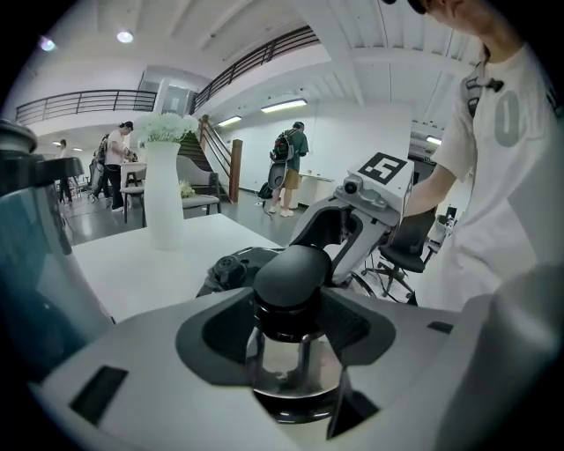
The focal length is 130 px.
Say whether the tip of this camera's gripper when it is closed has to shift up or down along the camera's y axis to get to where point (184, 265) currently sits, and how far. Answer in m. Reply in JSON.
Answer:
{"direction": "down", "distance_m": 0.034}

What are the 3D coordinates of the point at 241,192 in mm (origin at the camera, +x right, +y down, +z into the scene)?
(-1348, -983, 3957)

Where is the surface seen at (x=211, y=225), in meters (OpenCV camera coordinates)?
(-0.261, 0.003, 0.432)

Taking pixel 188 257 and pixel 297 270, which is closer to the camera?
pixel 297 270

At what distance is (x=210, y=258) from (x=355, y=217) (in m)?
0.298

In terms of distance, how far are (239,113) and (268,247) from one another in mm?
4741

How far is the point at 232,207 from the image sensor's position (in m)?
2.415

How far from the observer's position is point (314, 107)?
241.9 cm

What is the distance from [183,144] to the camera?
2768mm

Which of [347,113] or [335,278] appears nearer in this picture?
[335,278]

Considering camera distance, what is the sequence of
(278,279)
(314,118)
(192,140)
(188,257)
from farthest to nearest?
(192,140) → (314,118) → (188,257) → (278,279)

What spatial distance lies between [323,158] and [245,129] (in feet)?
9.411

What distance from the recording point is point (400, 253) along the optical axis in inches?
46.06

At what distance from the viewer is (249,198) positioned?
3304 millimetres

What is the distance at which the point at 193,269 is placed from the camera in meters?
0.232

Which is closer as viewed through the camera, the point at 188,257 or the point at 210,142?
the point at 188,257

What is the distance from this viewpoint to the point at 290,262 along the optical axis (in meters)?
0.133

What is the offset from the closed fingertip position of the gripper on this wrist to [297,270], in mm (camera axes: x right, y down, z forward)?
(3, -9, 13)

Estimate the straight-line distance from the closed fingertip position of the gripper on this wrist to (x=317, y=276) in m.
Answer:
0.023

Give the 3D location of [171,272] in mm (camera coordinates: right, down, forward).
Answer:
(-222, 95, 204)

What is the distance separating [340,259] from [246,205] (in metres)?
2.707

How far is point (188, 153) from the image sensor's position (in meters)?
2.712

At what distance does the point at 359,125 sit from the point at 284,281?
3.128 meters

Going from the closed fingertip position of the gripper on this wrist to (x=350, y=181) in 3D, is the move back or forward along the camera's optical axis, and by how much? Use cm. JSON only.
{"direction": "forward", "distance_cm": 5.7}

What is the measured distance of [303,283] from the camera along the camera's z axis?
0.360ft

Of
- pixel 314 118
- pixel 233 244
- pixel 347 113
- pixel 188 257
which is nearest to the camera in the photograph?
pixel 188 257

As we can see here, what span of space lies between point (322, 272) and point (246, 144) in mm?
4623
